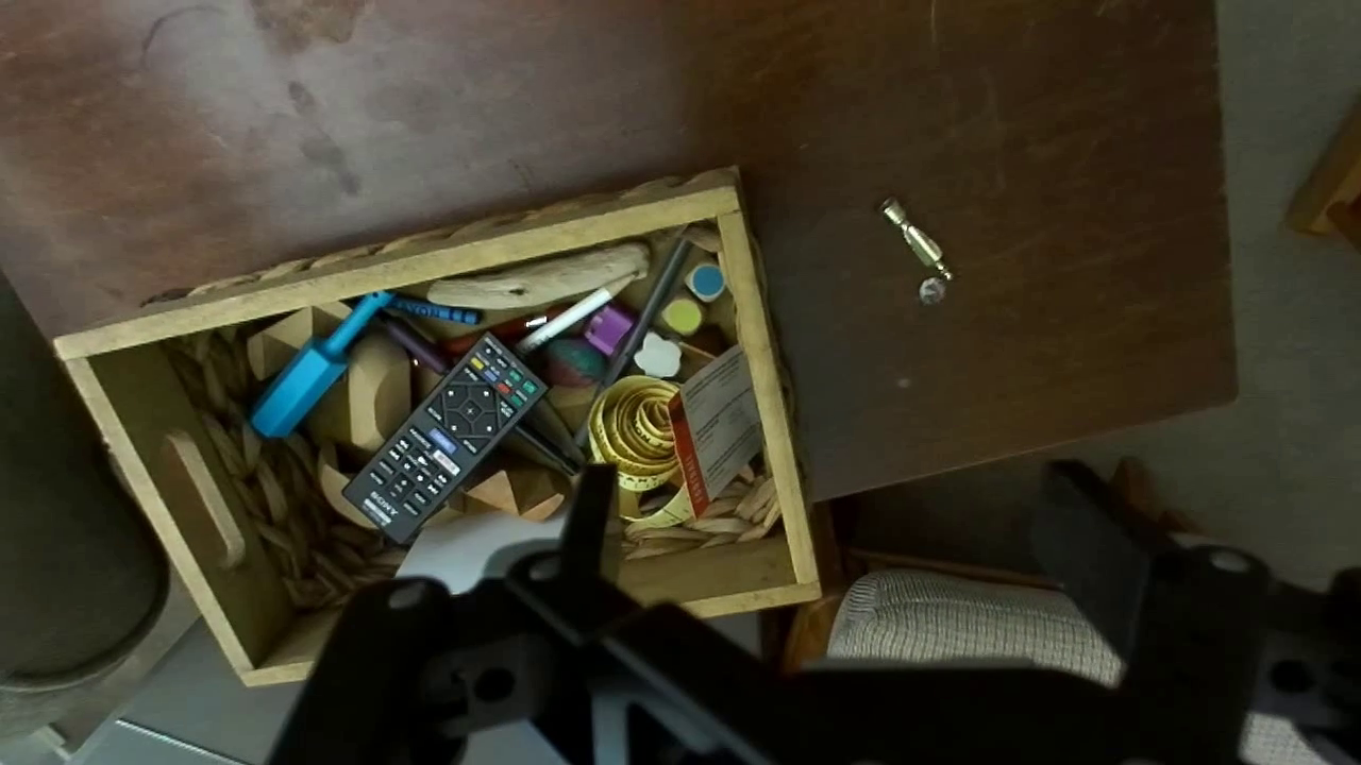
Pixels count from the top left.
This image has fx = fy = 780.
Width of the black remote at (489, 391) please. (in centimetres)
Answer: 4.7 centimetres
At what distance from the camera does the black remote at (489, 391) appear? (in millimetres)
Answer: 438 millimetres
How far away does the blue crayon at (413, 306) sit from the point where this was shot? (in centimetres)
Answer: 45.0 centimetres
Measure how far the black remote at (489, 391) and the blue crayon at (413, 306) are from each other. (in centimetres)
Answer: 6.9 centimetres
